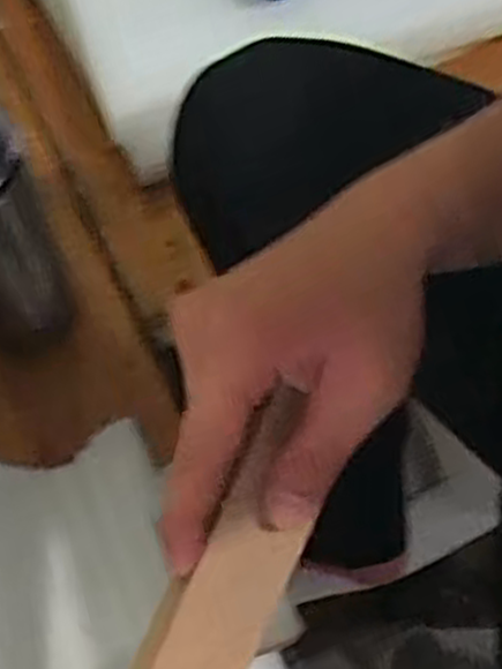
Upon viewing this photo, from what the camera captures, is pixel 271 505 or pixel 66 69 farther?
pixel 66 69

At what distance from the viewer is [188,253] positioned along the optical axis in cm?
75.9

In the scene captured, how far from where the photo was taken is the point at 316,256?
0.331 metres

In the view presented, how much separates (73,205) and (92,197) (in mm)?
22

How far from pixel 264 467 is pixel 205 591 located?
5.0 cm

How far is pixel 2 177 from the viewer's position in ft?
1.758

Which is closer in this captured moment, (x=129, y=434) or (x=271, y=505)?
(x=271, y=505)

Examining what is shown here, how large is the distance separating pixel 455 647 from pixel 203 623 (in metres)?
0.626

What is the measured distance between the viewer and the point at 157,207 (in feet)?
2.502

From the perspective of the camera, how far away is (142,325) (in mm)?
729

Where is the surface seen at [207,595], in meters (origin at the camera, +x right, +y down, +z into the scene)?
(-0.016, 0.095, 0.331)

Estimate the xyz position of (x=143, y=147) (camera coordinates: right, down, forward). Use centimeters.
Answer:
(-8.4, -14.5, 73.4)

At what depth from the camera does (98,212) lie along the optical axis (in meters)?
0.748

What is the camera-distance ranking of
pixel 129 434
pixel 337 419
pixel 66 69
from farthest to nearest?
pixel 66 69
pixel 129 434
pixel 337 419

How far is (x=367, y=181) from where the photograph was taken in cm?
37.6

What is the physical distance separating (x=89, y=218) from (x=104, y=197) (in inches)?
1.16

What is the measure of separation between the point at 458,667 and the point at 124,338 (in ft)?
1.526

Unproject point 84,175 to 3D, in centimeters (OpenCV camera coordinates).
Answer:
(-13.5, -12.8, 76.3)

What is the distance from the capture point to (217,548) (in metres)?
0.330

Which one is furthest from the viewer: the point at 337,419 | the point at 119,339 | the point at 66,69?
the point at 66,69

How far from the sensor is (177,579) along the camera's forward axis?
12.91 inches

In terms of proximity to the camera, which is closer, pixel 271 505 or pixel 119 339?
pixel 271 505

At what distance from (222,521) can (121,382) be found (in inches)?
15.12
